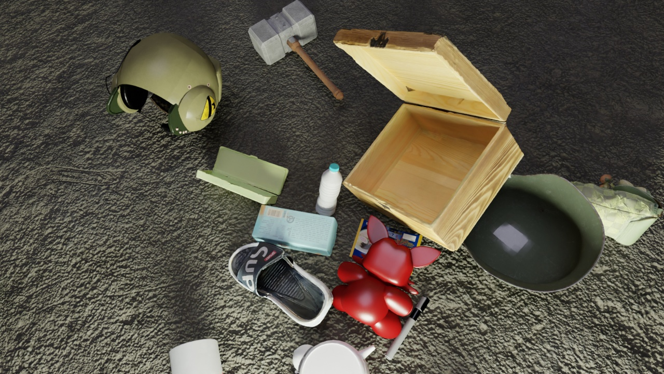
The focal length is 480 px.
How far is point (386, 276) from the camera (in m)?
0.859
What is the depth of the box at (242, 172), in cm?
109.0
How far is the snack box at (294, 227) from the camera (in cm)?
102.9
